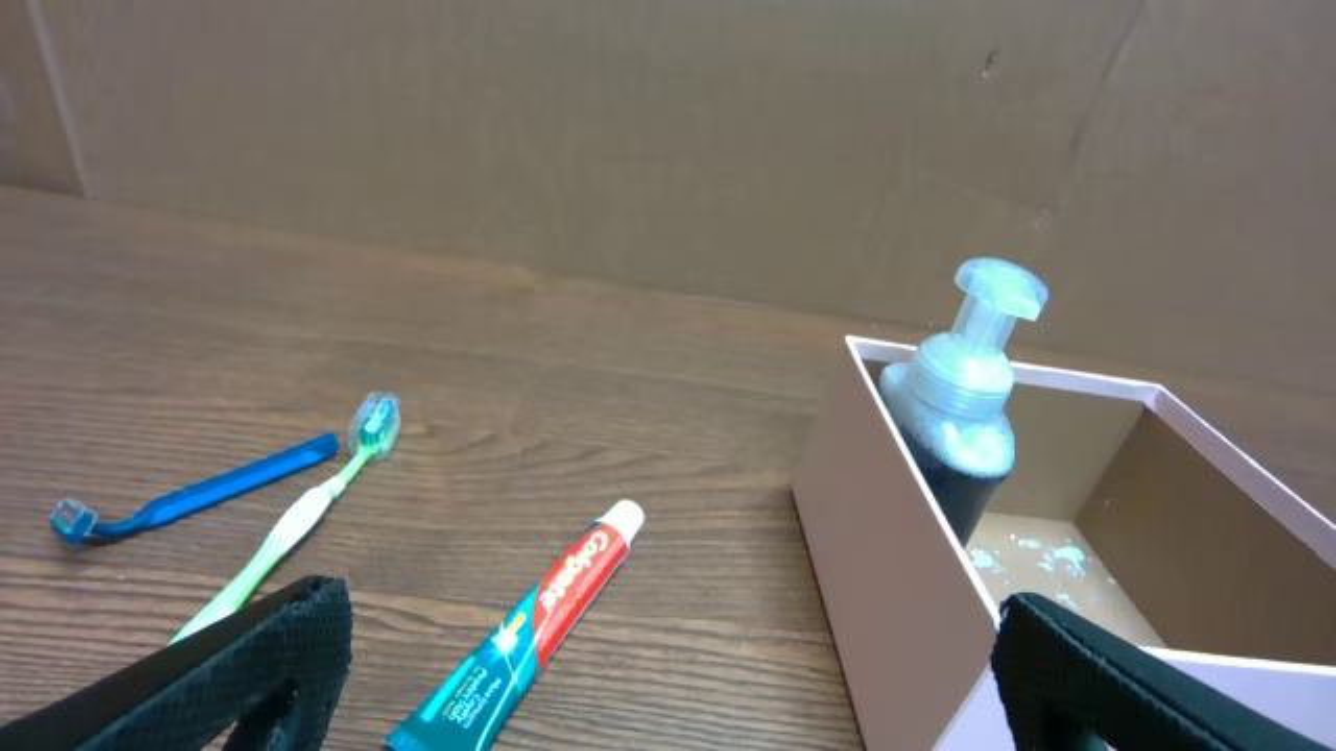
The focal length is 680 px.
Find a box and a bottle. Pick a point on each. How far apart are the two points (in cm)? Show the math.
Box: pixel (1142, 524), depth: about 35.9 cm
Bottle: pixel (944, 393), depth: about 27.9 cm
Offset across the image: about 15.7 cm
Depth offset = 35.9 - 27.9 = 8.0 cm
Total distance = sqrt(offset across the image^2 + depth offset^2) = sqrt(15.7^2 + 8.0^2) = 17.6 cm
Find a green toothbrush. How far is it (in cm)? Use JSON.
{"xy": [372, 434], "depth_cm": 34.7}
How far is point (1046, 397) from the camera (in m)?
0.36
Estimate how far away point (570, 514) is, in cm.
34.7
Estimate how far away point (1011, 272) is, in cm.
27.3
